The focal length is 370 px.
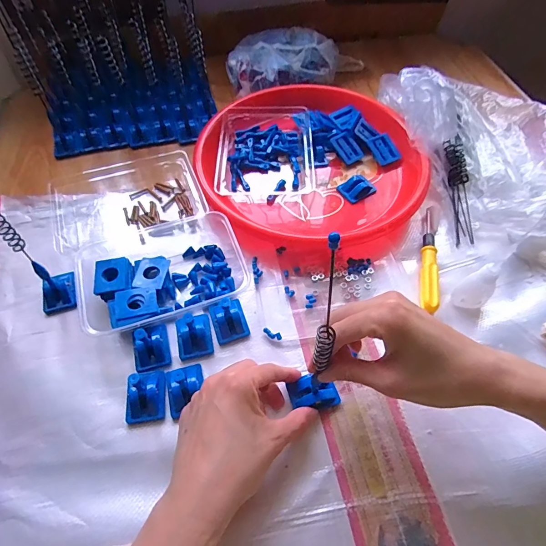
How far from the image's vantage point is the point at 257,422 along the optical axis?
0.276m

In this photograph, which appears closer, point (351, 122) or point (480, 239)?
point (480, 239)

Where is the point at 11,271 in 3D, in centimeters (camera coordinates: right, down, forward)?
(-30.1, -0.1, 42.0)

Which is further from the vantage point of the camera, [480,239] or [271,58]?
[271,58]

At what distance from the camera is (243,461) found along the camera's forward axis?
0.842ft

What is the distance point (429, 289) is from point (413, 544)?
0.755 ft

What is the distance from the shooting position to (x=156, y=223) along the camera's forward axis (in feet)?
1.517

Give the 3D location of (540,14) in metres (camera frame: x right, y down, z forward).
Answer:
(0.670, -0.647, 0.916)

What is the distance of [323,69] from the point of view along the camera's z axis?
603 mm

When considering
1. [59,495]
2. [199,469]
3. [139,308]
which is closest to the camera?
[199,469]

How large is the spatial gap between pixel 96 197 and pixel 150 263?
151 millimetres

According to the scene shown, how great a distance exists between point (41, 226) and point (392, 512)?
484 mm

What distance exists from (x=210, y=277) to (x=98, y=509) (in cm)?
22.7

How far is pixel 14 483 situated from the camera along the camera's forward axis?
305 millimetres

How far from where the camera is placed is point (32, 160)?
53.2 cm

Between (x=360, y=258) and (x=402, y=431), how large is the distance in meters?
0.188

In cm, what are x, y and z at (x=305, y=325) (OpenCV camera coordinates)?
(3.4, 5.5, 38.4)

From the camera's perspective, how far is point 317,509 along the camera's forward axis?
29.5 centimetres

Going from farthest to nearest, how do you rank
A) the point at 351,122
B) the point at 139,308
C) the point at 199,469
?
1. the point at 351,122
2. the point at 139,308
3. the point at 199,469

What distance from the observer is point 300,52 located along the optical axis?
0.600 meters

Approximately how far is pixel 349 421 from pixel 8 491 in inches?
11.50

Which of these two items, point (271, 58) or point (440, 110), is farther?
point (271, 58)

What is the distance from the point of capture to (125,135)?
0.541 m
